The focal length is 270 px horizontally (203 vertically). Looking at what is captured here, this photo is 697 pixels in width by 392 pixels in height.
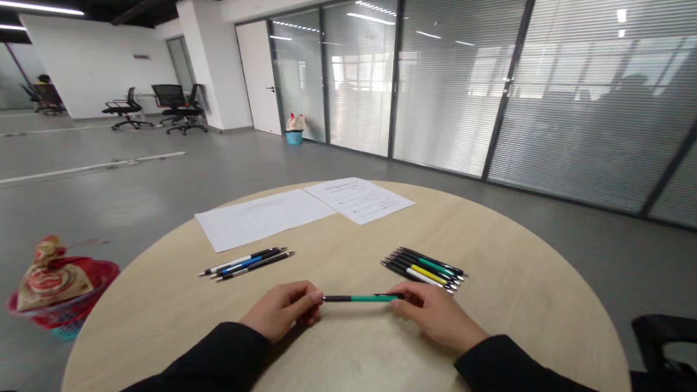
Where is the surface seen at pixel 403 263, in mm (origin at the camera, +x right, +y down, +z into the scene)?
(109, 169, 559)

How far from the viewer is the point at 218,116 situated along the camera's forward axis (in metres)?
5.51

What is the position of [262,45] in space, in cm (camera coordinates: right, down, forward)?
(-141.0, -328.1, 408.7)

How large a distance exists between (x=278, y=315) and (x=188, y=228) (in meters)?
0.41

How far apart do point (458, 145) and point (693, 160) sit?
376.1 cm

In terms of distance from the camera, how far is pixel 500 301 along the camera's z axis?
478mm

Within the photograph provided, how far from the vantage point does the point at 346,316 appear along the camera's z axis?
1.517 feet

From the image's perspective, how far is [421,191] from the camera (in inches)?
36.27

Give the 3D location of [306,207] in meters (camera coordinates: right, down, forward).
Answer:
(-0.113, 0.037, 0.772)

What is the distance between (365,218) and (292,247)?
204 millimetres

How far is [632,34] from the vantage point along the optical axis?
4963 millimetres

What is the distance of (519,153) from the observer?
267.1 cm

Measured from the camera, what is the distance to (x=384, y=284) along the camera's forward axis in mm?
493

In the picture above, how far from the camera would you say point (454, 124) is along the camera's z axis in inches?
245.25

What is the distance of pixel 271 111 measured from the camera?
488.6 centimetres
